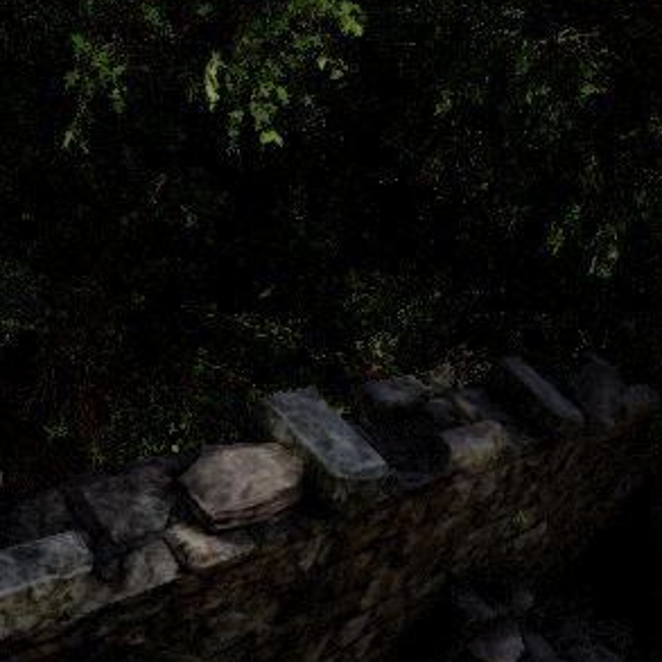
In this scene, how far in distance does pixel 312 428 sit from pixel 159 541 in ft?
3.61

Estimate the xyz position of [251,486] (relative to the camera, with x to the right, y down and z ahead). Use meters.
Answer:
(-0.38, 0.80, 3.72)

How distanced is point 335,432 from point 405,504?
0.80m

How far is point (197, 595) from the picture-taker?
141 inches

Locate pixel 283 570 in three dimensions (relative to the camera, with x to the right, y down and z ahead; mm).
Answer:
(-242, 1334, 4041)

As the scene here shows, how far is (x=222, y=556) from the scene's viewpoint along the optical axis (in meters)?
3.51

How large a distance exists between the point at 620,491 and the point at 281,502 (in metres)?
6.74

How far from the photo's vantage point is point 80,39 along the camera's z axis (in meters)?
3.80

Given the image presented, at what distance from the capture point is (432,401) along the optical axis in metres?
5.48

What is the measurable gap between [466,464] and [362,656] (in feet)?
7.17

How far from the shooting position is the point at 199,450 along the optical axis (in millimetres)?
3975

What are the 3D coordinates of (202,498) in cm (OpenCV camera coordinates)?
(-62, 84, 365)

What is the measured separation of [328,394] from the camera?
6811 millimetres

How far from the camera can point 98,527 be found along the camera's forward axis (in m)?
3.37

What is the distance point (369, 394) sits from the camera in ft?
16.0

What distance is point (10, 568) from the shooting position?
2760 millimetres
